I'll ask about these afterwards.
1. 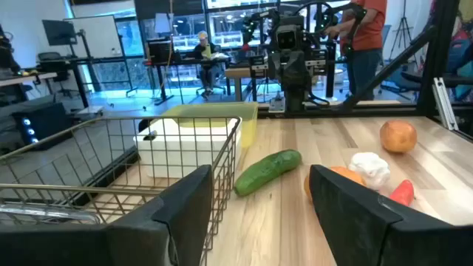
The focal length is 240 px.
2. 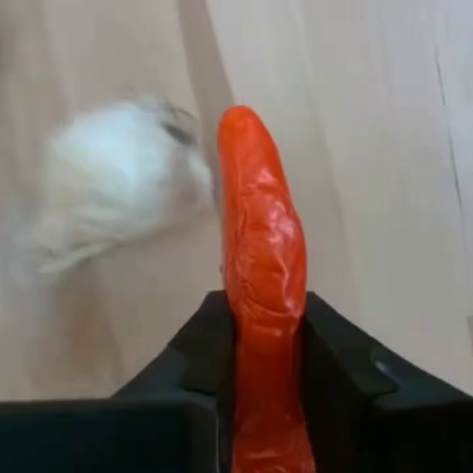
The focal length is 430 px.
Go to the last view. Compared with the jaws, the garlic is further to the left in the image.
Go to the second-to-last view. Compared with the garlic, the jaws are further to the left in the image.
